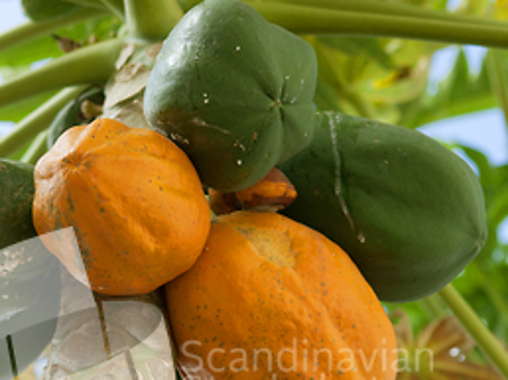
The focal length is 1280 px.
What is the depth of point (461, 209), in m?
0.99
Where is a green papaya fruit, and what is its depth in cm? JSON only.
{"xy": [388, 203], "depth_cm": 97.8}
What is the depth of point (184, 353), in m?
0.93
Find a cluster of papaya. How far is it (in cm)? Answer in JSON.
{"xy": [233, 227], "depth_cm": 93.0}
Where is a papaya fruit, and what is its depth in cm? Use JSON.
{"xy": [282, 335], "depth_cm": 89.0}
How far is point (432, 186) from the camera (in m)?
0.99
